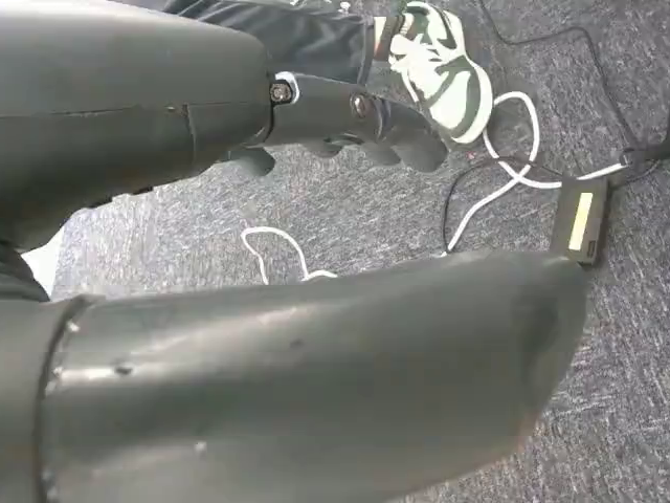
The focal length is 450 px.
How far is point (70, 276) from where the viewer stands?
134.6 centimetres

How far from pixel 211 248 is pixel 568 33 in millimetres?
741

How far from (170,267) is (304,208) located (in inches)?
15.89

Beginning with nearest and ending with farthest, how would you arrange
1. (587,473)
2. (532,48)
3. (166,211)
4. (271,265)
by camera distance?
(587,473), (532,48), (271,265), (166,211)

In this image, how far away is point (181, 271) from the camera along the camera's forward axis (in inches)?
39.76

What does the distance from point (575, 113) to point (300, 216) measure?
18.32 inches

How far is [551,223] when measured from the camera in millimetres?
558

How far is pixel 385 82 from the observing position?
0.787m

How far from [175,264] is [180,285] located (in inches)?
2.34

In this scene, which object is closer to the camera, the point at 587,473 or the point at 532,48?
the point at 587,473

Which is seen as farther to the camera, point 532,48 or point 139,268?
point 139,268

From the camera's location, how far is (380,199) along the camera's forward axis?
29.00 inches

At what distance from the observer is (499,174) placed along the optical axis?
0.617m

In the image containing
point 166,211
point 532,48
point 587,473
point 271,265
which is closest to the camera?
point 587,473

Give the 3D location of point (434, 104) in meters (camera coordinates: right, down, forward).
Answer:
(0.143, -0.211, 0.647)

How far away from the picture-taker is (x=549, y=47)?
625 millimetres

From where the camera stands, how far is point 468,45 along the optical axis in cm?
70.1

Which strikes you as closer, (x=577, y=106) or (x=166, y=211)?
(x=577, y=106)

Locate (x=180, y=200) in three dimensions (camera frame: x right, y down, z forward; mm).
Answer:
(-379, -124, 1089)

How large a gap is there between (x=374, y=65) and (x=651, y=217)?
0.503m

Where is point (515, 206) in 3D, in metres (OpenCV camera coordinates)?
(0.236, -0.058, 0.593)

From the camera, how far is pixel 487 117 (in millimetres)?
608

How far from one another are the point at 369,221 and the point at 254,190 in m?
0.306
